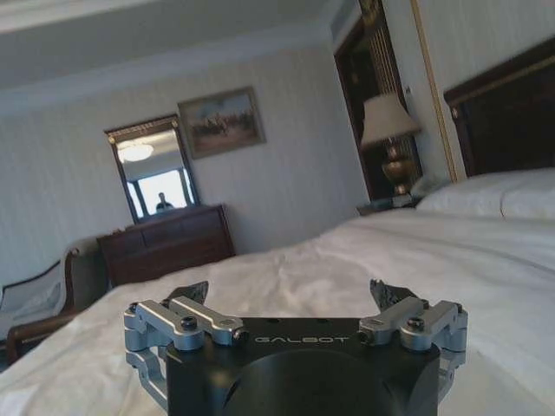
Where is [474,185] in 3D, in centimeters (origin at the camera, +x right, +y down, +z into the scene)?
(93.2, -11.2, 155.9)

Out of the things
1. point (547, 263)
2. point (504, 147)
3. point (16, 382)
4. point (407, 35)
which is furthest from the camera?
point (407, 35)

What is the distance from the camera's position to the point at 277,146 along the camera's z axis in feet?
11.845

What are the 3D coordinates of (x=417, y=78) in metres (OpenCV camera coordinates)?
(0.973, -0.891, 2.276)

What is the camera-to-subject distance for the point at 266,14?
3182mm

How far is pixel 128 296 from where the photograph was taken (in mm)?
1421

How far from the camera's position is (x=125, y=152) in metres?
3.421

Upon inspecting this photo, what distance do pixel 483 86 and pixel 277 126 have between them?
2.190 metres

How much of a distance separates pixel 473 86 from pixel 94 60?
3.128m

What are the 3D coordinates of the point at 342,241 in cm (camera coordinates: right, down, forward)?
(26.4, 12.0, 130.7)

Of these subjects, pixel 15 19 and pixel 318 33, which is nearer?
pixel 15 19

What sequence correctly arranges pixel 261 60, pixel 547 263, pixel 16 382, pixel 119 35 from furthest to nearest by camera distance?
pixel 261 60 → pixel 119 35 → pixel 16 382 → pixel 547 263

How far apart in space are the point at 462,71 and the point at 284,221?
220.7 centimetres

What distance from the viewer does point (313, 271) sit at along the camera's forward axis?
3.679ft

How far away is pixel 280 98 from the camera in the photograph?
11.789ft

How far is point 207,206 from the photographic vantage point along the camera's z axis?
3.248m

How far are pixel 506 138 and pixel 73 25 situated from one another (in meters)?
3.001

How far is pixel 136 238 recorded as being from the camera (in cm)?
303.4

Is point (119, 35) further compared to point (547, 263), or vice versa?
point (119, 35)

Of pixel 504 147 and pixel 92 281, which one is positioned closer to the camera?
pixel 504 147

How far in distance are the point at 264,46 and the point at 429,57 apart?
1.960 m

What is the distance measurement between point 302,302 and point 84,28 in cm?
287.3

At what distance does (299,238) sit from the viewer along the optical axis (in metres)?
3.668
